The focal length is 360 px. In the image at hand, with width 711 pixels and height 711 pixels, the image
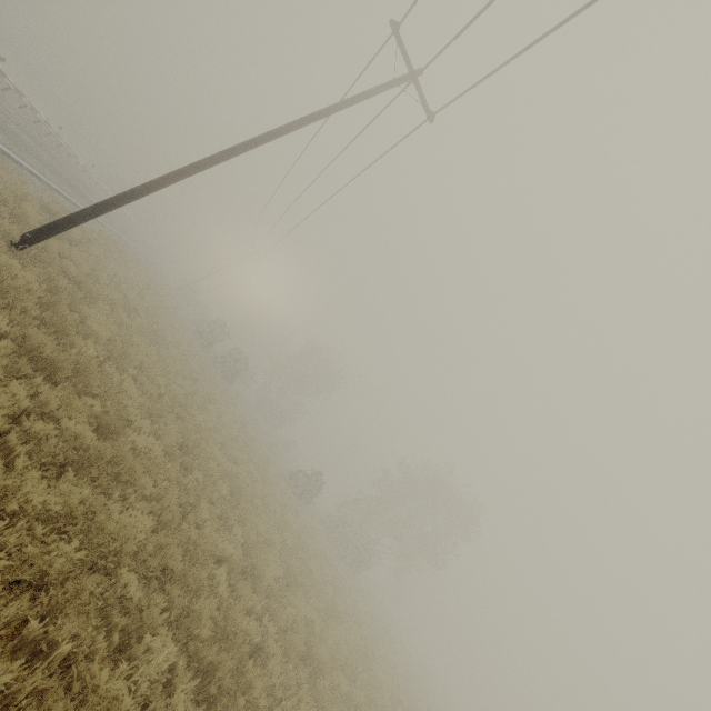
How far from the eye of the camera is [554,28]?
22.8ft

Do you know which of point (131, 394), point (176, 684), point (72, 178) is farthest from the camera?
point (72, 178)

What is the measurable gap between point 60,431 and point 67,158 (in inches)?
1377

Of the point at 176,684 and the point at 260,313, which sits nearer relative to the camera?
the point at 176,684

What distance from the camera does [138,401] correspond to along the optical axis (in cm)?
874

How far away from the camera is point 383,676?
15055 mm

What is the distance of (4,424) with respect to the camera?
15.1 feet

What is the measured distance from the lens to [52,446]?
16.7ft

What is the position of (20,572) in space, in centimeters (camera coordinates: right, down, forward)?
(-341, 221, 362)

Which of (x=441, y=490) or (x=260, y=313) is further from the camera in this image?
(x=260, y=313)

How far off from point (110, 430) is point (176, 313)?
2720cm

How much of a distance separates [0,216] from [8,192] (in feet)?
3.47

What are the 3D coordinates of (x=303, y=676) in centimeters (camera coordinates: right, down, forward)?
(-114, 708, 785)

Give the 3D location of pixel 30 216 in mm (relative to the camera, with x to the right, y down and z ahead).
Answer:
(-8876, -3809, 9711)

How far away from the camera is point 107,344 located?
966 cm

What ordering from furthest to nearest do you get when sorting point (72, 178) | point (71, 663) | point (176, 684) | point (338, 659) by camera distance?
point (72, 178), point (338, 659), point (176, 684), point (71, 663)

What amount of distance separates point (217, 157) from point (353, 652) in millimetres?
17095

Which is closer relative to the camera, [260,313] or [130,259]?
[130,259]

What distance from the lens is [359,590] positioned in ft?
87.6
